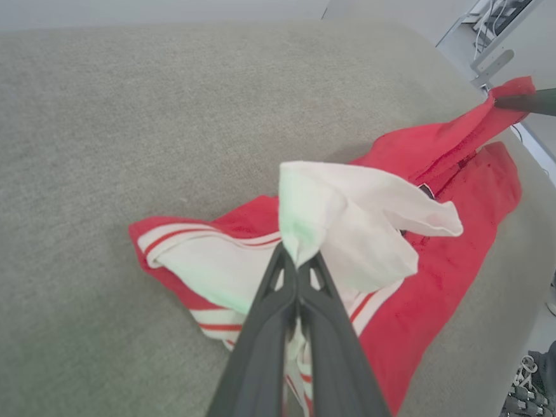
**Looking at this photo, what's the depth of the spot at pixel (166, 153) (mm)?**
244 mm, roughly.

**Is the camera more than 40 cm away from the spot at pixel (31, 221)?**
No.

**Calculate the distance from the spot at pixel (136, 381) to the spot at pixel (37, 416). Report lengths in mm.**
It comes to 42 mm.

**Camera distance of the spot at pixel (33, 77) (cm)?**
24.5 cm.

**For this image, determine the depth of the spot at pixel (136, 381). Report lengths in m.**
Around 0.162 m.

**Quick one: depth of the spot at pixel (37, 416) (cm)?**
I'd say 14.1 cm.

